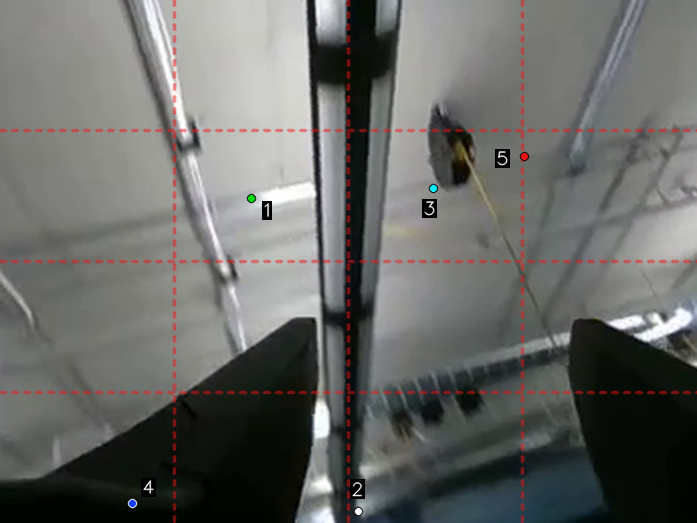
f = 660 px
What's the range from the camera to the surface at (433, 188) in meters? Depth: 3.24 m.
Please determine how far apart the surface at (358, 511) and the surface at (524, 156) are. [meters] I'd say 2.93 m.
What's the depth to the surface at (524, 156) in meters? Looks like 3.24 m.
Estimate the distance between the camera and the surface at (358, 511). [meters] About 4.80 m.
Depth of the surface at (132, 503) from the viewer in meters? I'd say 0.05 m.
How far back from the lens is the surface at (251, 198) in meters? Roughly 3.00 m from the viewpoint.
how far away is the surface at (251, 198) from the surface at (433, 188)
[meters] approx 0.90 m
